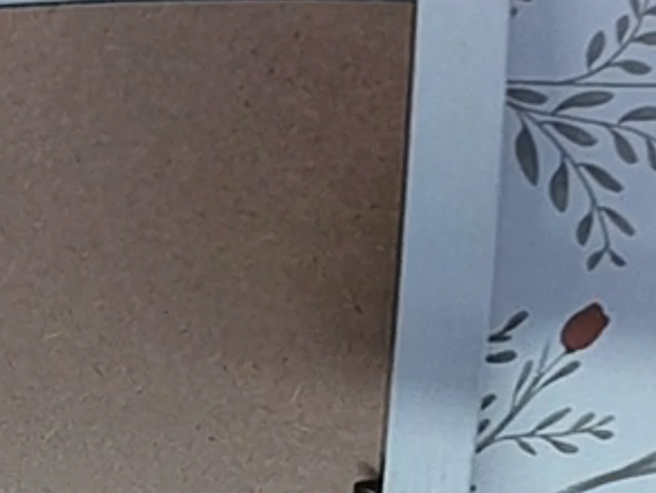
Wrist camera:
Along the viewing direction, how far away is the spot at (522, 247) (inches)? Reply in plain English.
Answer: Seen from the camera, the spot at (522, 247) lies at a depth of 5.3 inches.
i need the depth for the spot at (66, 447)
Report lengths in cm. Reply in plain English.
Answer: Measured from the camera, the spot at (66, 447) is 15.2 centimetres away.
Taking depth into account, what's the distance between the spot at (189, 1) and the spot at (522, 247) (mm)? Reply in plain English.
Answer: From the spot at (189, 1) to the spot at (522, 247) it is 76 millimetres.
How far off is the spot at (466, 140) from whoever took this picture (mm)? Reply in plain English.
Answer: The depth of the spot at (466, 140) is 121 millimetres.
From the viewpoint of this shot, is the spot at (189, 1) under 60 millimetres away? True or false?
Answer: false
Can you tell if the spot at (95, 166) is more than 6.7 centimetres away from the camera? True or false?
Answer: true
